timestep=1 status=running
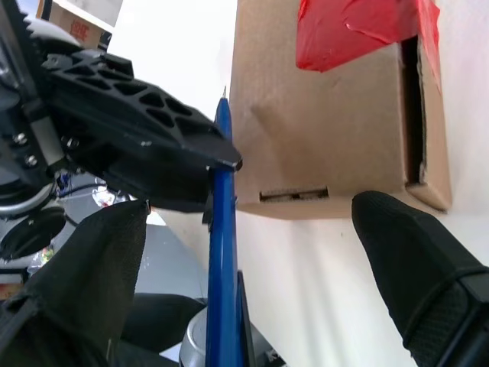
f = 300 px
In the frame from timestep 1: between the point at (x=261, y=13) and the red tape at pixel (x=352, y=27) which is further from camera The point at (x=261, y=13).
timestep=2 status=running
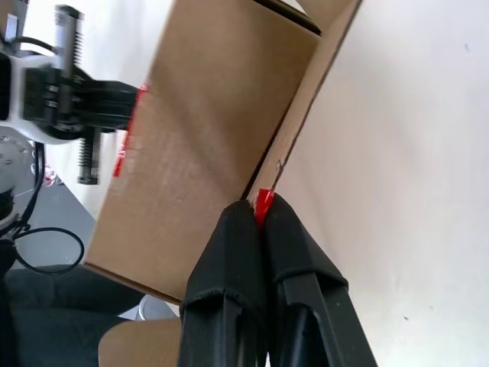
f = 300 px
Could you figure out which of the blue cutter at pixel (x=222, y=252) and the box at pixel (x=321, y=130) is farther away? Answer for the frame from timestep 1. The box.
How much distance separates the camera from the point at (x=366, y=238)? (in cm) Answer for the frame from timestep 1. 9.0 centimeters.
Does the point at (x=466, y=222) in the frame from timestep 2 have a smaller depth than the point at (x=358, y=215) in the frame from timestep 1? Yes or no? No.
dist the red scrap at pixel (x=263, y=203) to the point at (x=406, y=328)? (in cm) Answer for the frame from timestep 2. 13.4 centimeters.
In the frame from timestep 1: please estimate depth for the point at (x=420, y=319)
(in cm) 6.5 centimeters.
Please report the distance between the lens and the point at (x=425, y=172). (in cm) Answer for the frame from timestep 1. 8.6 centimeters.
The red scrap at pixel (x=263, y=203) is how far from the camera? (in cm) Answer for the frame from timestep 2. 8.0 centimeters.
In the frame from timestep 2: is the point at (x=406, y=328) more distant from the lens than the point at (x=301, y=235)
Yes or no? Yes.
